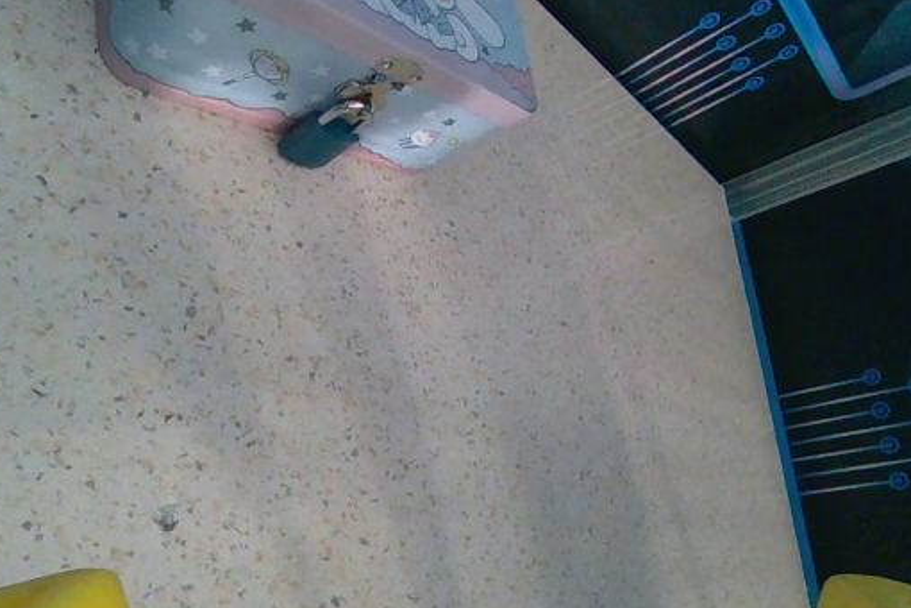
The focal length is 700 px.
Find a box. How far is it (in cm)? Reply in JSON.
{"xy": [242, 22], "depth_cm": 22.7}
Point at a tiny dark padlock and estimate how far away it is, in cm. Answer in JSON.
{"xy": [325, 131], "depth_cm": 28.6}
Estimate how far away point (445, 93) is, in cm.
29.1
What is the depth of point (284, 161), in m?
0.30
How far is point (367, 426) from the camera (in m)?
0.29
